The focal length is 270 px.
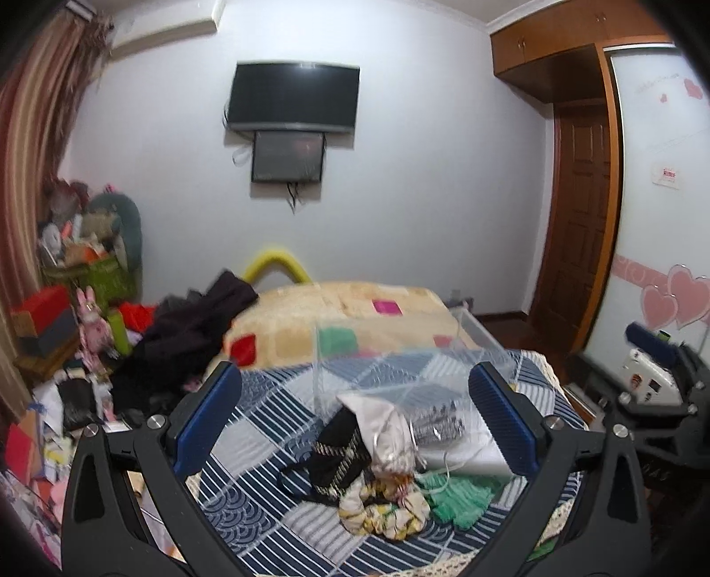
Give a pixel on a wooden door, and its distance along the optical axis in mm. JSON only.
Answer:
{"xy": [577, 231], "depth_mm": 1536}

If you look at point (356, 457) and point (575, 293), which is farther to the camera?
point (575, 293)

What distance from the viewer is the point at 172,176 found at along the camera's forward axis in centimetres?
123.8

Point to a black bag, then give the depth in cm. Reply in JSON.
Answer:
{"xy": [339, 457], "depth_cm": 22.6}

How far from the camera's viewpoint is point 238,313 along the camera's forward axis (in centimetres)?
78.4

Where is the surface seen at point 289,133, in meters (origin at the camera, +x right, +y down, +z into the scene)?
(-0.357, -0.826, 1.276)

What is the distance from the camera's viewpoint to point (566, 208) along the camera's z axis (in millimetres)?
1618

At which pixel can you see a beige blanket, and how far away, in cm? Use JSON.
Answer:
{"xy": [337, 310], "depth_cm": 78.6}

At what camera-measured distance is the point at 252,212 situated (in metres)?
1.443

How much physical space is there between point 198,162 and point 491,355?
1.643 m

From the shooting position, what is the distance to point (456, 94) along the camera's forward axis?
1433 millimetres

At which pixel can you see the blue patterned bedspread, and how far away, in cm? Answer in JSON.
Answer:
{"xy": [249, 426], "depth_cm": 29.9}

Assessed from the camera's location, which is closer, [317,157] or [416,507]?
[416,507]

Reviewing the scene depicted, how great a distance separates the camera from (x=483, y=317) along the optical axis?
2086mm

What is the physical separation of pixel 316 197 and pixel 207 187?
2.150ft

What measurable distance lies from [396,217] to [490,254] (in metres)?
0.834

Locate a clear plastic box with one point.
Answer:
(394, 368)

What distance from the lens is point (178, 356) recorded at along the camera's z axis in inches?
23.85

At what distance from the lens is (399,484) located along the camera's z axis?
8.11 inches

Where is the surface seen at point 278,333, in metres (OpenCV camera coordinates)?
(-0.187, 0.112, 0.636)

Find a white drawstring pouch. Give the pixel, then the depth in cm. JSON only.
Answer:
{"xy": [383, 433], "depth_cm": 22.4}

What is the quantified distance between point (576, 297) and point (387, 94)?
76.55 inches

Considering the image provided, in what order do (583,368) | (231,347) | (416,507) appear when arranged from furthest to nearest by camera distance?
(231,347) → (416,507) → (583,368)
